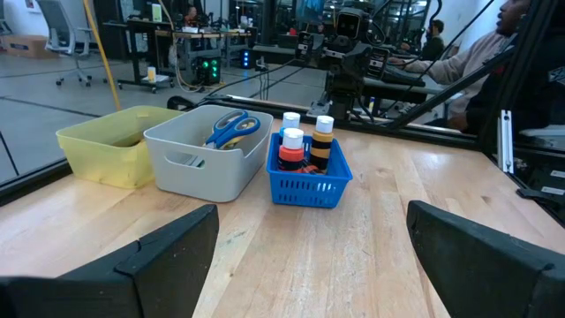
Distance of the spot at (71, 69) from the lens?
171.1 in
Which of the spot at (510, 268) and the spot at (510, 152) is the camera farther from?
the spot at (510, 152)
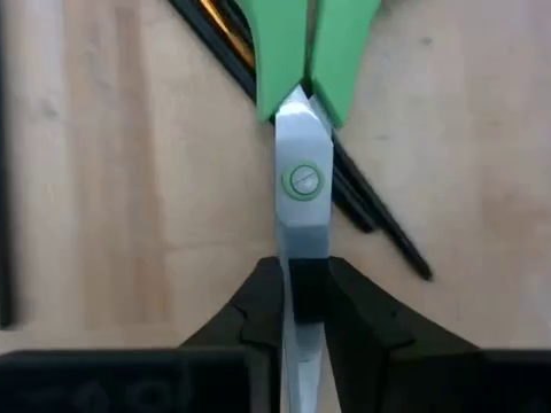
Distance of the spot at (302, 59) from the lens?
3.4 in
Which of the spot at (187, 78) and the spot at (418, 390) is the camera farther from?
the spot at (187, 78)
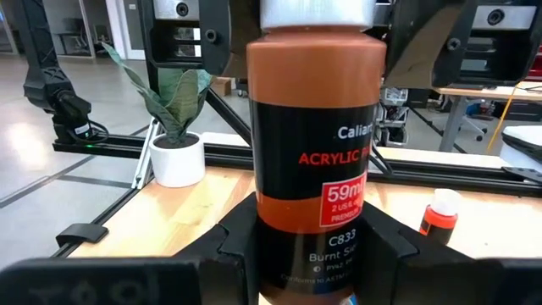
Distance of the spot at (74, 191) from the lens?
76.8 in
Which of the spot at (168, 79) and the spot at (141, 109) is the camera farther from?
the spot at (141, 109)
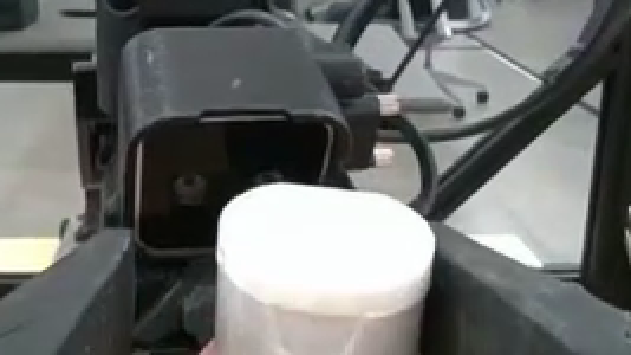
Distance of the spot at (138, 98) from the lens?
6.4 in
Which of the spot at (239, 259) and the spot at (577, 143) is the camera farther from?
the spot at (577, 143)
